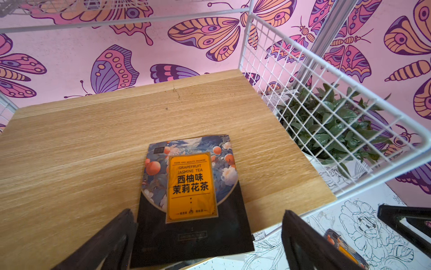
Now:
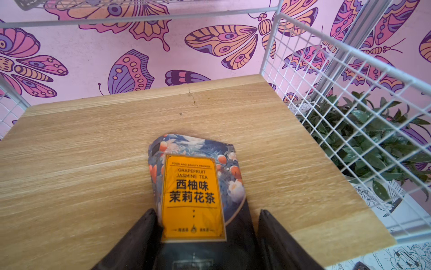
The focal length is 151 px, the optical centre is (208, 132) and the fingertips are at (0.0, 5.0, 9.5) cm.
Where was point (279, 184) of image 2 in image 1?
[251, 163]
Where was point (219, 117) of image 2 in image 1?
[201, 110]
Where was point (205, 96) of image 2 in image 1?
[189, 91]
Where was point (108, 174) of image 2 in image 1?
[104, 165]
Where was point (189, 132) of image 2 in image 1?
[175, 125]
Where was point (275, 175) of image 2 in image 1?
[248, 156]
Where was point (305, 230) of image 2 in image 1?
[270, 196]
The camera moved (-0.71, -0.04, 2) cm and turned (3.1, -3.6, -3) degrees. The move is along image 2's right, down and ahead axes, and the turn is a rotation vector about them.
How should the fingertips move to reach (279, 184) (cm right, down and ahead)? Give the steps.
In image 1: (251, 163)
Lens distortion: small
Corrected for the turn = (251, 163) rotated by (-3.1, 3.6, 3) degrees = (260, 175)
Disparity in x = 260 - 279 = -19 px
Pixels from centre = 260 - 208 = 52 px
Depth = (focal length × move right - pixels from centre × move ahead) / disparity = (151 × (-0.71) - 52 × 2) / (-19) = (-107.21 - 104) / (-19) = -211.21 / (-19) = 11.1 cm
Right of the camera ≈ 5.3 cm
Down from the camera ≈ 3.6 cm
Offset = (right, down, depth) - fingertips = (5.3, 3.6, 11.1) - (0.0, 5.0, 9.5) = (5.3, -1.4, 1.6) cm
Between the fingers? no
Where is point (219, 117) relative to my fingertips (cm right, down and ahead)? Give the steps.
In image 1: (201, 110)
Lens distortion: small
Corrected for the turn = (201, 110) rotated by (-3.1, 3.6, 3) degrees = (211, 118)
Disparity in x = 211 - 219 = -8 px, too small to triangulate
Estimated depth ≈ 16.1 cm
Right of the camera = (x - centre x) × depth / focal length = (219 - 208) × 16.1 / 151 = 1.2 cm
Down from the camera = (y - centre y) × depth / focal length = (117 - 132) × 16.1 / 151 = -1.6 cm
Offset = (right, down, depth) - fingertips = (1.2, -1.6, 16.1) - (0.0, 5.0, 9.5) = (1.2, -6.6, 6.6) cm
Between the fingers? no
